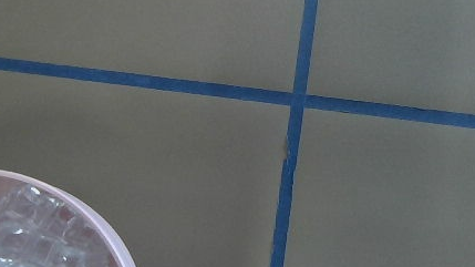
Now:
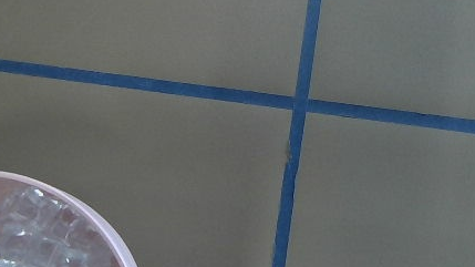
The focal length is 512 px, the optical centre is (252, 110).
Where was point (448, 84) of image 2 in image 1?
[447, 79]
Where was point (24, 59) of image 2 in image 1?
[21, 56]
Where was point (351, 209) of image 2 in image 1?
[350, 205]
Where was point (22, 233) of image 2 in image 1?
[19, 231]
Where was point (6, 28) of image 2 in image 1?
[2, 25]
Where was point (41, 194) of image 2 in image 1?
[37, 192]
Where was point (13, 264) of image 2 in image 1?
[10, 262]
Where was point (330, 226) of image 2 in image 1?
[329, 222]
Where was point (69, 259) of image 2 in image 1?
[66, 257]
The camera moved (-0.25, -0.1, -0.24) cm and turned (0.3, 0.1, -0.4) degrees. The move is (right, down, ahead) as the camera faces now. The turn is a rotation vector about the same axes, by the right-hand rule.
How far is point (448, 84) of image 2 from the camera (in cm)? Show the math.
Match in image 1: (447, 79)
Lens distortion: small
Corrected for the turn = (447, 79) rotated by (-0.3, -0.1, 0.4) degrees = (446, 83)
Parallax in x = 446 - 448 = -2 px, too small to triangulate
Depth by eye ~ 38.5 cm
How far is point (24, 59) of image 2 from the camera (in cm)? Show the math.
Match in image 1: (21, 56)
Lens distortion: small
Corrected for the turn = (21, 56) rotated by (-0.3, -0.1, 0.4) degrees = (20, 57)
Parallax in x = 20 - 24 = -4 px, too small to triangulate
Depth by eye ~ 41.2 cm
